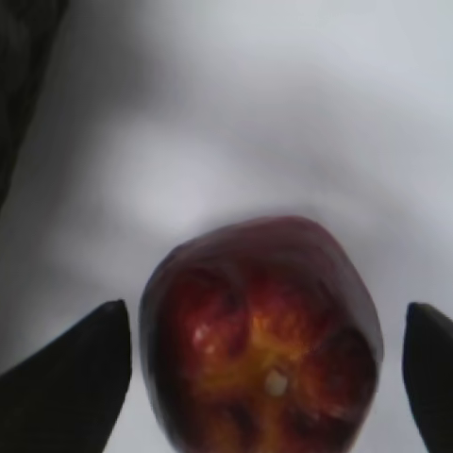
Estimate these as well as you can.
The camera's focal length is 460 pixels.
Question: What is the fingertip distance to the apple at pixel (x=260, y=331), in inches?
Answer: 0.9

